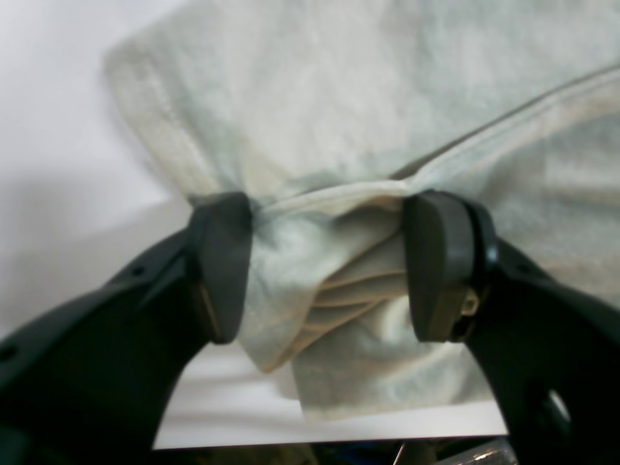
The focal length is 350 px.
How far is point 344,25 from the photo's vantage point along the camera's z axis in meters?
0.118

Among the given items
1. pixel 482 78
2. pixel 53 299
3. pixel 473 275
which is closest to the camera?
pixel 473 275

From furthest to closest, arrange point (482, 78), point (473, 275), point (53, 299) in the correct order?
1. point (53, 299)
2. point (482, 78)
3. point (473, 275)

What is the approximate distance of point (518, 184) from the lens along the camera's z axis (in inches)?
4.25

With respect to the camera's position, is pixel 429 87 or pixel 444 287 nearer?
pixel 444 287

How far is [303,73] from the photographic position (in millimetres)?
125

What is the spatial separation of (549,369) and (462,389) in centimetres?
9.8

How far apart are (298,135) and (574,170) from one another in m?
0.091

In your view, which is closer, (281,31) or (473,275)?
(473,275)

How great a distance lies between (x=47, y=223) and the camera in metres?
0.202

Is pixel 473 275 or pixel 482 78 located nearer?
pixel 473 275

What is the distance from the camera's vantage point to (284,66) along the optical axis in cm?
12.5

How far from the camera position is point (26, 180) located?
194 millimetres

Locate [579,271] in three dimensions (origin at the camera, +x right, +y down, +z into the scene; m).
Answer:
(0.091, 0.013, 0.110)

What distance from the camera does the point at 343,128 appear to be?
12.7 centimetres

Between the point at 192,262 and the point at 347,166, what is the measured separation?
6.1 centimetres

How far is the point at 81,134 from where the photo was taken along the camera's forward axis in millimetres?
173

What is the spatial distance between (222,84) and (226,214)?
0.186 ft

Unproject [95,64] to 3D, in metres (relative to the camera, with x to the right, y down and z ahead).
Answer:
(-0.092, -0.072, 0.158)

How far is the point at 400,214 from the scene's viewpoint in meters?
0.115

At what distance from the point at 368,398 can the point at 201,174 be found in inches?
4.96

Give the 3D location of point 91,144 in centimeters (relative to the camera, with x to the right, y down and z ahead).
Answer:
(-10.2, -4.2, 17.4)

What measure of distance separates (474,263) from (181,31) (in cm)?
12.5
